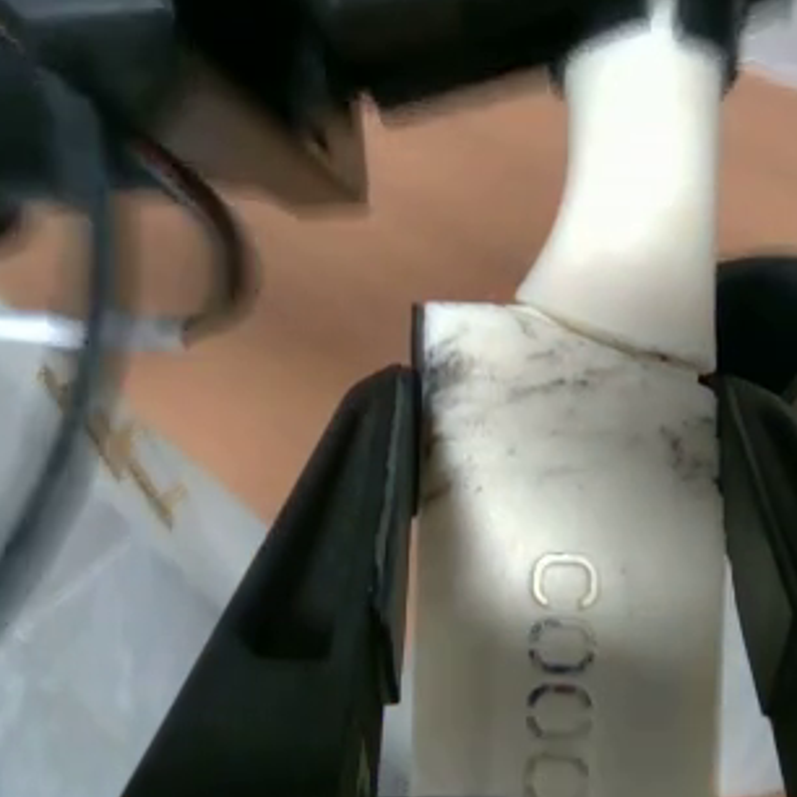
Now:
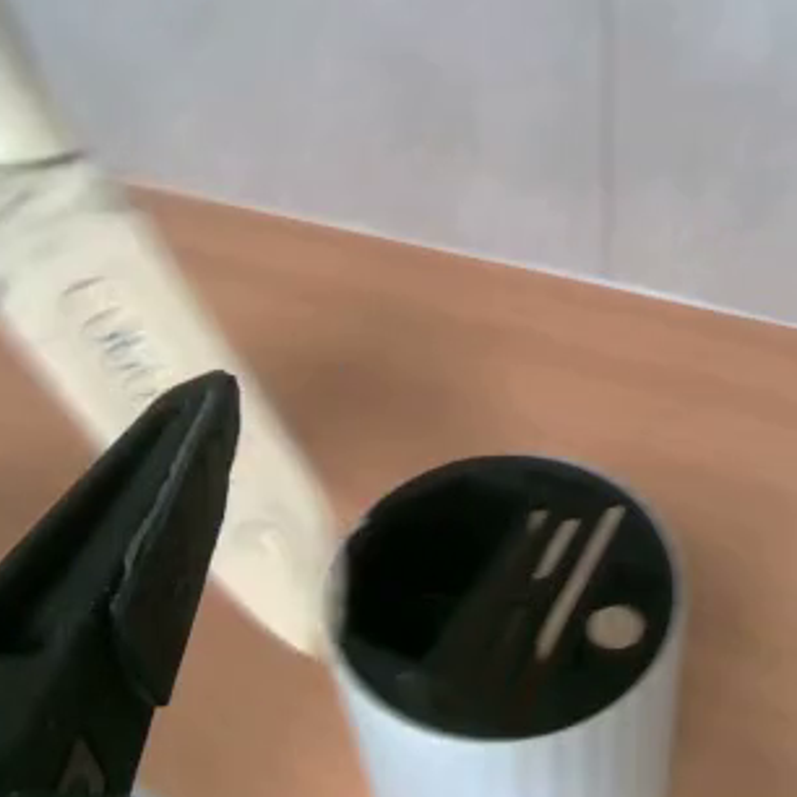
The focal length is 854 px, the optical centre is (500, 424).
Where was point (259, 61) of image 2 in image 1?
out of view
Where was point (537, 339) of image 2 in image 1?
[771, 156]
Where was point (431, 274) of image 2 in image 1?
hidden
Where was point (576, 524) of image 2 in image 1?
out of view
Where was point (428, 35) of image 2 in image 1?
out of view
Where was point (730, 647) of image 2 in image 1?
out of view
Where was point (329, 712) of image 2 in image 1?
hidden
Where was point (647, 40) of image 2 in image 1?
out of view
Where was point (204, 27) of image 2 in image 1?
out of view
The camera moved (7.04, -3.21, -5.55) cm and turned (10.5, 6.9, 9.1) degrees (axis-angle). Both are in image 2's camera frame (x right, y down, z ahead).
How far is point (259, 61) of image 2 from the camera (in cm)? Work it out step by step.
Same point in image 1: out of view, so can't triangulate
Depth ≈ 84.3 cm
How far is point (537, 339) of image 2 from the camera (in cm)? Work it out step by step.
Same point in image 1: (771, 156)
Lens distortion: small
Without the rotation = (771, 156) rotated by (-10.5, -6.9, -9.1) degrees = (623, 296)
Disparity in x = 623 - 537 = 86 px
Pixels from centre = 623 - 500 = 123 px
Depth = (focal length × move right - pixels from centre × move ahead) / disparity = (854 × 7.04 - 123 × (-5.55)) / 86 = (6012.16 - (-682.65)) / 86 = 6694.81 / 86 = 77.8 cm
